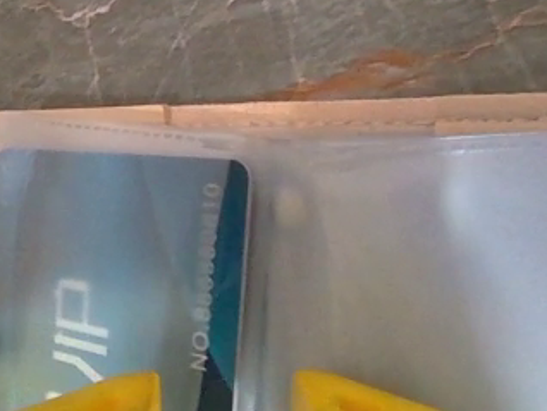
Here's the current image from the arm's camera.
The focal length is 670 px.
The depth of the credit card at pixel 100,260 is 113 mm.
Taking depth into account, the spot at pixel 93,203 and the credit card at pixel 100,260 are 10 mm apart.
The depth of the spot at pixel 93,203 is 115 mm.
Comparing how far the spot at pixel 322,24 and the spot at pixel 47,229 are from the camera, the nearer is the spot at pixel 322,24.
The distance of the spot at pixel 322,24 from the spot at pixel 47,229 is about 61 mm.
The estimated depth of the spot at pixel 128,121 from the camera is 114 mm.
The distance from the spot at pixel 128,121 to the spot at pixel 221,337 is 40 mm.
